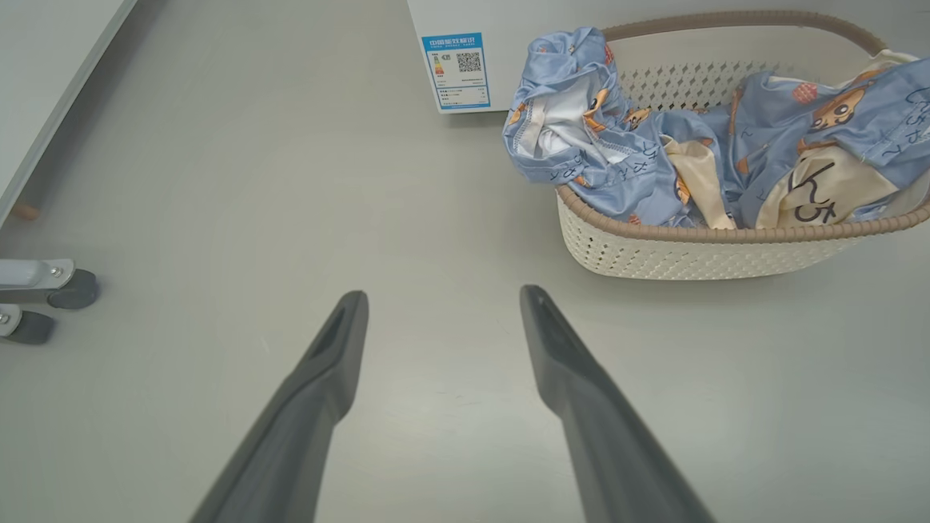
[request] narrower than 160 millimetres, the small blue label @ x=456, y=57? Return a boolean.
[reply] true
